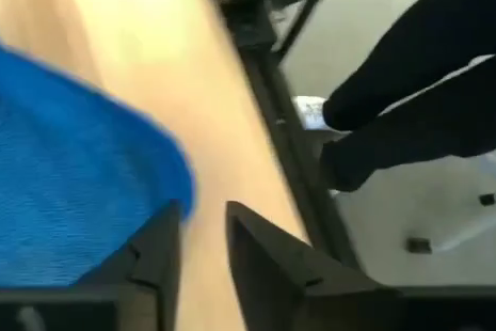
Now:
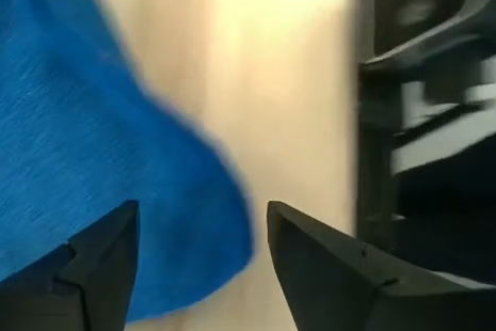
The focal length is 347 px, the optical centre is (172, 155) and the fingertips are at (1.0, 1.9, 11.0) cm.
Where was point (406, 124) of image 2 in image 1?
[278, 35]
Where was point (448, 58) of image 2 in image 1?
out of view
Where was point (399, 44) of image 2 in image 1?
out of view
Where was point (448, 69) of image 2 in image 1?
out of view
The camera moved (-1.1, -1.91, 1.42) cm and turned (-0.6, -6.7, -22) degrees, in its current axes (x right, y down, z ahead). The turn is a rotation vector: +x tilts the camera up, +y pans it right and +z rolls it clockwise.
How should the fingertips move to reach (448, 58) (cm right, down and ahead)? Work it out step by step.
Same point in image 1: out of view, so can't triangulate
Estimated depth: about 11.3 cm
Right of the camera = (x - centre x) * depth / focal length = (448 - 172) * 11.3 / 347 = 9.0 cm
Down from the camera = (y - centre y) * depth / focal length = (58 - 155) * 11.3 / 347 = -3.2 cm
From the fingertips = (right, down, depth) - fingertips = (9.0, -3.2, 11.3) - (1.0, 1.9, 11.0) = (8.0, -5.1, 0.3) cm
Is that point where the fingertips would close? no
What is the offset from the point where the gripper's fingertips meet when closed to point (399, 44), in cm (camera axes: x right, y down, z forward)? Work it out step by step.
Same point in image 1: out of view, so can't triangulate
Estimated depth: about 12.1 cm
Right of the camera = (x - centre x) * depth / focal length = (399 - 172) * 12.1 / 347 = 7.9 cm
Down from the camera = (y - centre y) * depth / focal length = (44 - 155) * 12.1 / 347 = -3.9 cm
From the fingertips = (right, down, depth) - fingertips = (7.9, -3.9, 12.1) - (1.0, 1.9, 11.0) = (6.9, -5.8, 1.1) cm
Is that point where the fingertips would close? no
